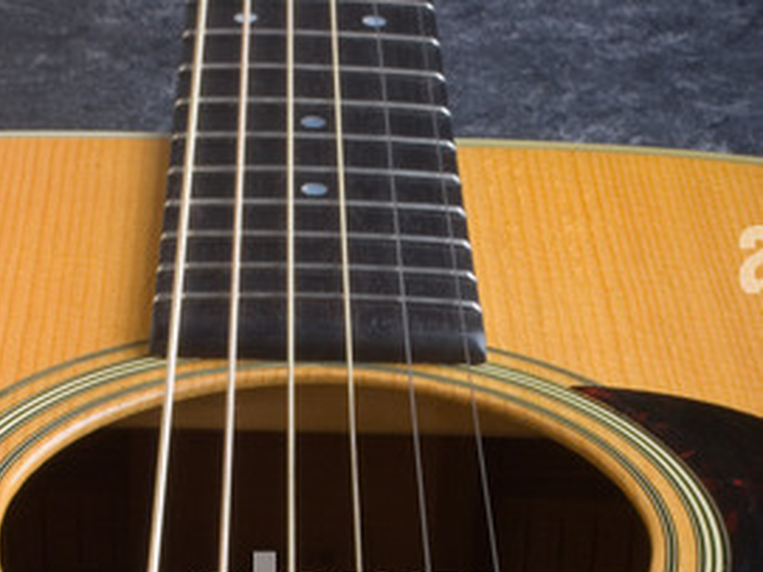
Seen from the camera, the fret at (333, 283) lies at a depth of 47.9 cm.
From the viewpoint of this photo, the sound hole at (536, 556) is 48.4 cm away.
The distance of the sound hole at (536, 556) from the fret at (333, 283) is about 5.7 cm.
